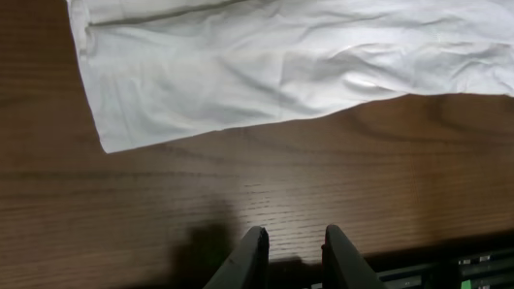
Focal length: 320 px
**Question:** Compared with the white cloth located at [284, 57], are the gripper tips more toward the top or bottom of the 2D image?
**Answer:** bottom

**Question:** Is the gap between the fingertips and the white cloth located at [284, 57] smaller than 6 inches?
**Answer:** no

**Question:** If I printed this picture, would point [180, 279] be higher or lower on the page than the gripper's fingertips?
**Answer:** lower

